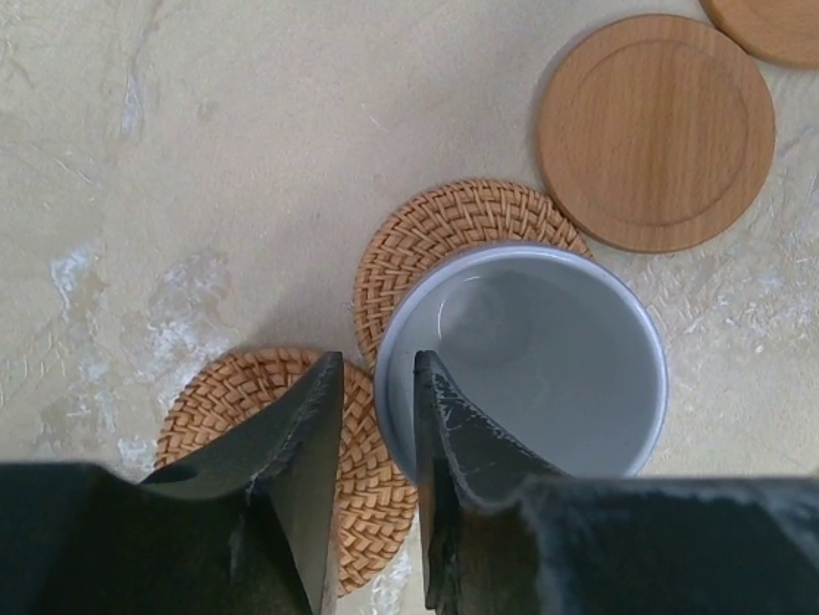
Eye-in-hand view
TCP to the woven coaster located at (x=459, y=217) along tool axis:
8 centimetres
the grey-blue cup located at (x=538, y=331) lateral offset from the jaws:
right 5 centimetres
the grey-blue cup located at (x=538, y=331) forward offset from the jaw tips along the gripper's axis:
4 centimetres
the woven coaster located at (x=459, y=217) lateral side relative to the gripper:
right
